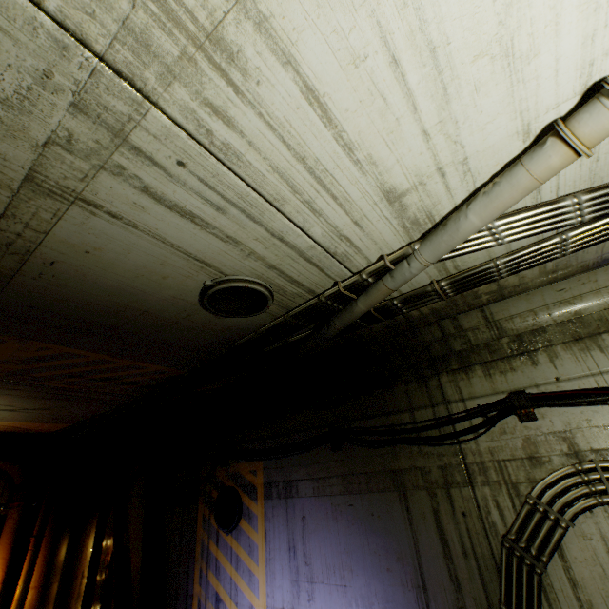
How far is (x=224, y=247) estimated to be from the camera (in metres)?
2.82

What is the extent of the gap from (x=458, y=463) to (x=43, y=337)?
595 cm

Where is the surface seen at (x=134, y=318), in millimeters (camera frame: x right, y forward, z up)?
(-2122, 3805, -172)

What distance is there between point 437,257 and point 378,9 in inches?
73.8

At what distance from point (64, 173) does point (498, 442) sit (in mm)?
5503

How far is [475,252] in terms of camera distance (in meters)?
3.28

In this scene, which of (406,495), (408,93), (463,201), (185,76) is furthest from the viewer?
(406,495)

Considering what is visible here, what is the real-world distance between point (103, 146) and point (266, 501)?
253 inches

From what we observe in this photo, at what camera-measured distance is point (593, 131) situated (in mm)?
1846

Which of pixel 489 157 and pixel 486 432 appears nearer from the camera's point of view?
pixel 489 157

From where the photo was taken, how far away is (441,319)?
15.6ft

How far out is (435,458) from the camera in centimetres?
455

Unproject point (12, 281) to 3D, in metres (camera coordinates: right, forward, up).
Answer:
(-2.82, 2.95, 0.23)

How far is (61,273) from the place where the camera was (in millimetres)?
2920

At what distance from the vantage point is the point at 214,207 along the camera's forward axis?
240 centimetres

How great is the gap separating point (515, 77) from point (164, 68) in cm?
197

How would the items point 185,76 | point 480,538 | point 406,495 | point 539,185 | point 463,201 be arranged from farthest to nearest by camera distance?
point 406,495
point 480,538
point 463,201
point 539,185
point 185,76

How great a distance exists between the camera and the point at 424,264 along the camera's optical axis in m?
2.88

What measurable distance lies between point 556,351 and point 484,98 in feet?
12.3

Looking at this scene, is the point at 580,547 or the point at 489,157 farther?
the point at 580,547

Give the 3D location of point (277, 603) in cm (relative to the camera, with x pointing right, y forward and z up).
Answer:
(-47, 523, -514)

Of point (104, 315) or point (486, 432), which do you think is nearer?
point (104, 315)

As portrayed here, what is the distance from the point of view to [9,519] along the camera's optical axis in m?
8.30
